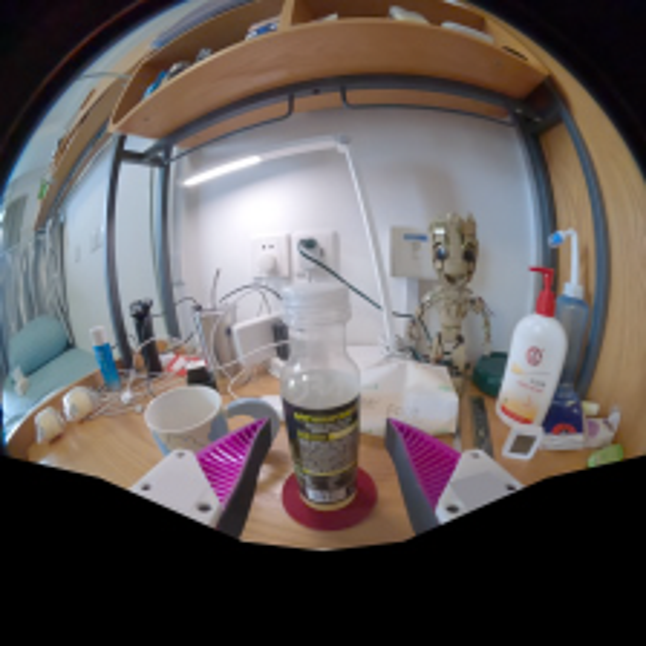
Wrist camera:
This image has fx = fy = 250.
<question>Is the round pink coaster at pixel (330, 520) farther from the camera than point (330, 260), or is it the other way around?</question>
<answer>It's point (330, 260).</answer>
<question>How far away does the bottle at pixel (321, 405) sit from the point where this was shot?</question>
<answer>The camera is 12.8 cm from the bottle at pixel (321, 405).</answer>
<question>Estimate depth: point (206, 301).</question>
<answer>Point (206, 301) sits about 57.4 cm away.</answer>
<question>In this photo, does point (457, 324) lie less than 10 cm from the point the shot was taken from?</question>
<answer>no</answer>
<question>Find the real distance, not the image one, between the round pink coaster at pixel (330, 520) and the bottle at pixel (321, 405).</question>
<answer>I get 13.1 cm.</answer>
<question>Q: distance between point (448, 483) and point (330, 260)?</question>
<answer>It comes to 43.5 cm.</answer>
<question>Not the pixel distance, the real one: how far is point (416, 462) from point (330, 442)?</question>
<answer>My estimate is 5.6 cm.</answer>
